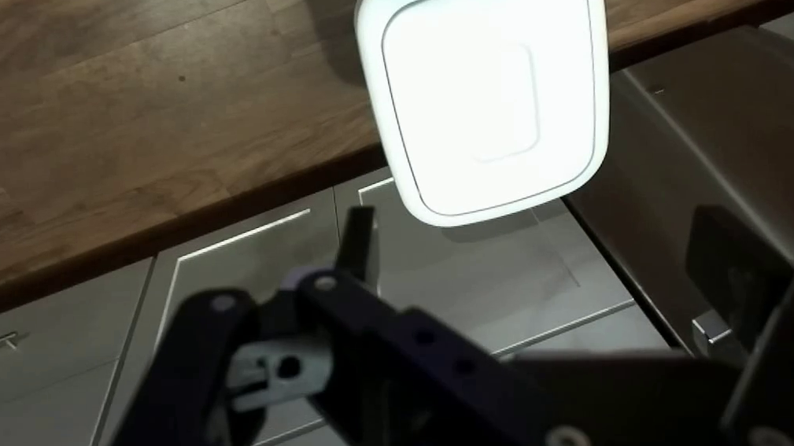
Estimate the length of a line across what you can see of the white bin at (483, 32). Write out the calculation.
True size ≈ 31.0 cm
Opposite edges: (365, 74), (607, 52)
Size in pixels = √((607 − 365)² + (74 − 52)²) = 243 px
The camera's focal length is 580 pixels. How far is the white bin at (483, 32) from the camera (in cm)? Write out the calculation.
Depth = focal length × true size ÷ size in pixels = 580 × 31.0 ÷ 243 = 74.0 cm
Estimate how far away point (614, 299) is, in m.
0.845
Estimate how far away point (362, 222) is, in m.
0.145
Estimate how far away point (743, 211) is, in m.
0.863
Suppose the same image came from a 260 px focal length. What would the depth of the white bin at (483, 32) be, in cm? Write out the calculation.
Depth = focal length × true size ÷ size in pixels = 260 × 31.0 ÷ 243 = 33.2 cm
